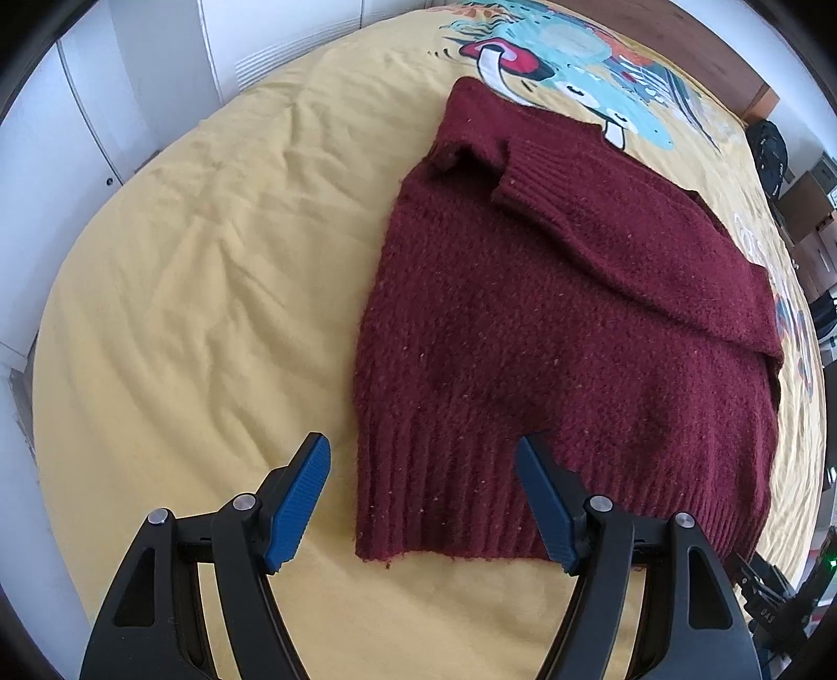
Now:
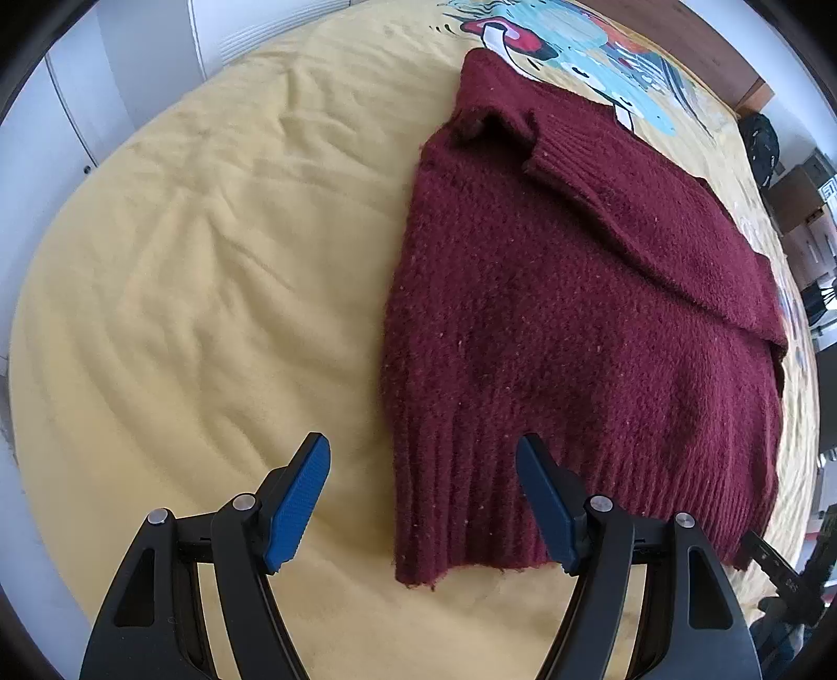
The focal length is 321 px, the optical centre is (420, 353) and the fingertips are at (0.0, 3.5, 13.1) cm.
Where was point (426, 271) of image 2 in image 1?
[393, 294]
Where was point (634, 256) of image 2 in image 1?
[599, 274]
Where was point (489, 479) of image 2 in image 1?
[443, 474]
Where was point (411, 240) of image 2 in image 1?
[382, 267]
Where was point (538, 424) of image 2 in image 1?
[493, 428]
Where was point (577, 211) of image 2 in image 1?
[543, 234]
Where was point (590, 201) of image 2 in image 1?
[555, 223]
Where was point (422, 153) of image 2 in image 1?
[401, 186]
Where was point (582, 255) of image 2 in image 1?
[545, 275]
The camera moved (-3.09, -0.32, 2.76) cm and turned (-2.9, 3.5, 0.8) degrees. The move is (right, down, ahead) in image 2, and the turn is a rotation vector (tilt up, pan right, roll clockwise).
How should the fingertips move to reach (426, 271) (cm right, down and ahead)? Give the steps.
In image 1: (393, 294)
Lens distortion: small
Without the rotation = (393, 294) rotated by (2.9, -3.5, -0.8) degrees = (372, 277)
Parallax in x = 372 − 426 = -54 px
Pixels from centre = 372 − 420 = -48 px
Depth = (focal length × move right − pixels from centre × move ahead) / parallax = (321 × (-3.09) − (-48) × 2.76) / (-54) = (-991.89 − (-132.48)) / (-54) = -859.41 / (-54) = 15.9 cm
Right of the camera = (x − centre x) × depth / focal length = (426 − 420) × 15.9 / 321 = 0.3 cm
Down from the camera = (y − centre y) × depth / focal length = (271 − 353) × 15.9 / 321 = -4.1 cm
Offset = (right, down, depth) − fingertips = (0.3, -4.1, 15.9) − (0.0, 3.5, 13.1) = (0.3, -7.6, 2.8) cm
Is that point where the fingertips would close? no
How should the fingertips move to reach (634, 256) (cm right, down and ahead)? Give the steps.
In image 1: (599, 274)
Lens distortion: too large to triangulate
Depth by eye ≈ 17.9 cm
Right of the camera ≈ 14.9 cm
Down from the camera ≈ -6.7 cm
Offset = (right, down, depth) − fingertips = (14.9, -6.7, 17.9) − (0.0, 3.5, 13.1) = (14.9, -10.2, 4.8) cm
Is that point where the fingertips would close? no
